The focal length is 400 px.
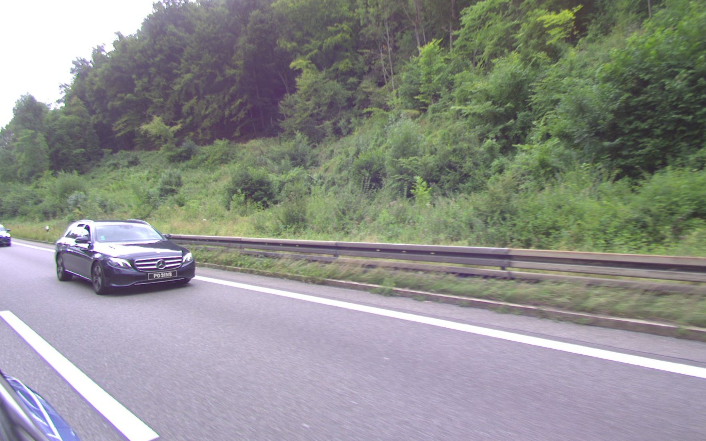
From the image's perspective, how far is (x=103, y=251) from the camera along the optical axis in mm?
9268

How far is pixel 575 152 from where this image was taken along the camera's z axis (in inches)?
615

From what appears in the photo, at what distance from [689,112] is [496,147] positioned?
32.0ft

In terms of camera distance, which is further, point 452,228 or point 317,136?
point 317,136

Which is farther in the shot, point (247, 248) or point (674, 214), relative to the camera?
point (247, 248)

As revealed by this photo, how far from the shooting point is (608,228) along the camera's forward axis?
9.12 metres

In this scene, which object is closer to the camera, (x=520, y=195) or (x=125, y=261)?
(x=125, y=261)

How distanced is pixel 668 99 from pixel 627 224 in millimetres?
7321

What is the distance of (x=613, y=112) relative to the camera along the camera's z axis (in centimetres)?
1420

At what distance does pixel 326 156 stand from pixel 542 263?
1930 inches

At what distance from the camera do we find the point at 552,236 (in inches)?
395

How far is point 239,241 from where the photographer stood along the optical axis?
1193 centimetres

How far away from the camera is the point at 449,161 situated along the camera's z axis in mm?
23739

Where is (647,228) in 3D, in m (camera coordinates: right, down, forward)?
(6.41, 0.16, 8.59)

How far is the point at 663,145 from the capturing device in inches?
546

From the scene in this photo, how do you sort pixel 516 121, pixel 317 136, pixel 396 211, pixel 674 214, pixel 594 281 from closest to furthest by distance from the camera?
pixel 594 281
pixel 674 214
pixel 396 211
pixel 516 121
pixel 317 136

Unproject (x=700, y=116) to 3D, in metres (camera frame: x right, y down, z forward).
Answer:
(11.55, -3.37, 13.03)

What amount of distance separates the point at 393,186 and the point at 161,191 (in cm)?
4623

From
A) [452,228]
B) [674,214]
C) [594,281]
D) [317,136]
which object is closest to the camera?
[594,281]

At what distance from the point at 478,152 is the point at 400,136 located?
558 cm

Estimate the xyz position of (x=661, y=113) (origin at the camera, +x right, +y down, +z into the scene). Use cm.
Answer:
(1058, -357, 1346)

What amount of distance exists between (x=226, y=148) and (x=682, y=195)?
79.2 m

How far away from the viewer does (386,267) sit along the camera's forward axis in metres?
8.10
